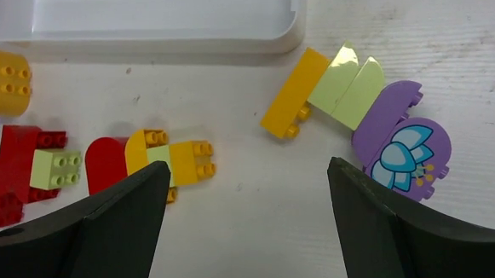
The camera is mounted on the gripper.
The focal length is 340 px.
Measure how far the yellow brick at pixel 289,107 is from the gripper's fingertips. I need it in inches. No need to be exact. about 4 inches
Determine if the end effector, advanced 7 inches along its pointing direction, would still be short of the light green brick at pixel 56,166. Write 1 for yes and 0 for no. 0
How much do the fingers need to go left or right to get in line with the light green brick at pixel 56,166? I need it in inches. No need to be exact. left: 7 inches
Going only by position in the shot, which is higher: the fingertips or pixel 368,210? the fingertips
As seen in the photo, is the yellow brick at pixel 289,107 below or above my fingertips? above
